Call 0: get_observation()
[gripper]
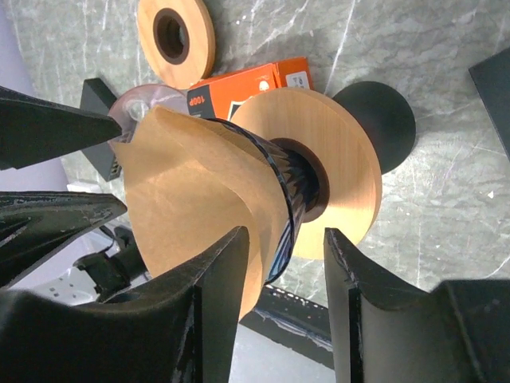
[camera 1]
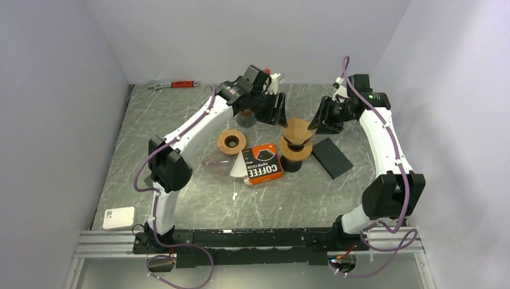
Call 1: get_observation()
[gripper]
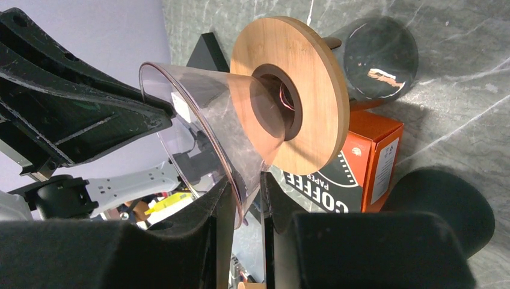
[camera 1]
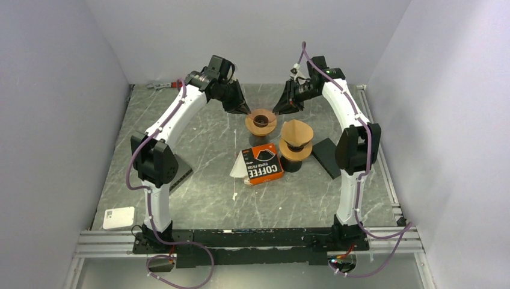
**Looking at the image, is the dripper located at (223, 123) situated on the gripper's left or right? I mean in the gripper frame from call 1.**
Left

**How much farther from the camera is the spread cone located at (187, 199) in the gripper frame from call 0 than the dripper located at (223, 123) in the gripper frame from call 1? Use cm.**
2.8cm

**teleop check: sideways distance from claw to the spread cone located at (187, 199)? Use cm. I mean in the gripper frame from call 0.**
Left: 4.8cm

